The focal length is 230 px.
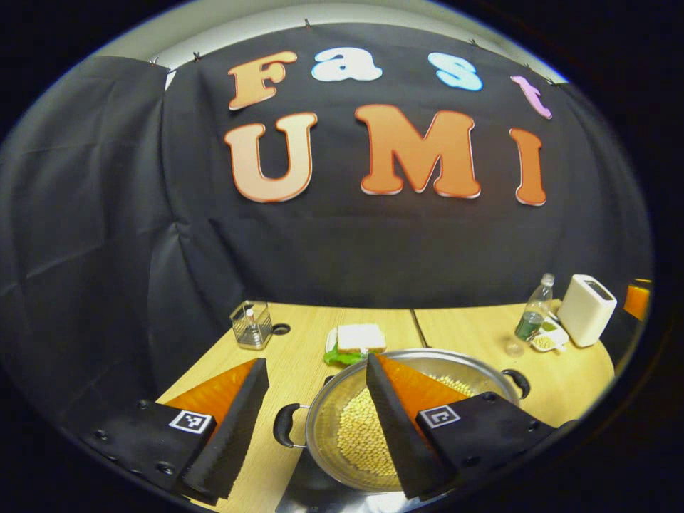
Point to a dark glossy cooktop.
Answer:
(307, 488)

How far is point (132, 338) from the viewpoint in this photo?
454mm

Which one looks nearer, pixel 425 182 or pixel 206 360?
pixel 206 360

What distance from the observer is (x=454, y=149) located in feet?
1.862

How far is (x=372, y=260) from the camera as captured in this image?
2.341ft

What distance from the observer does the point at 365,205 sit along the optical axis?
0.661 metres

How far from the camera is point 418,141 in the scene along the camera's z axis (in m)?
0.574

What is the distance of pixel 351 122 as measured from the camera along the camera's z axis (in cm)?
57.2

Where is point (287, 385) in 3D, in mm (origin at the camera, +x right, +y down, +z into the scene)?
(-119, 355, 452)

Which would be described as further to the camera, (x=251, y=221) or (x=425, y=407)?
(x=251, y=221)

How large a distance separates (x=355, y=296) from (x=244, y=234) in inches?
18.15

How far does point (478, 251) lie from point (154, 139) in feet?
4.323

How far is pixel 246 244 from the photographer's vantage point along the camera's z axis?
75.3cm

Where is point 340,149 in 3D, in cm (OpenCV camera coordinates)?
(0.6, -36.1, 60.8)

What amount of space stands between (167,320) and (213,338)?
255mm

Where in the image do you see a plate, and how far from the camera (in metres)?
[332,343], 0.590 metres

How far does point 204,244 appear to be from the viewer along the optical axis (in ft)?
2.469

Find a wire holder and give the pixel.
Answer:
[252, 325]

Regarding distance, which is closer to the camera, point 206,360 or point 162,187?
point 206,360

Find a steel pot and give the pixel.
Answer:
(343, 399)

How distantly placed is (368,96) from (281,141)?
33.0 cm
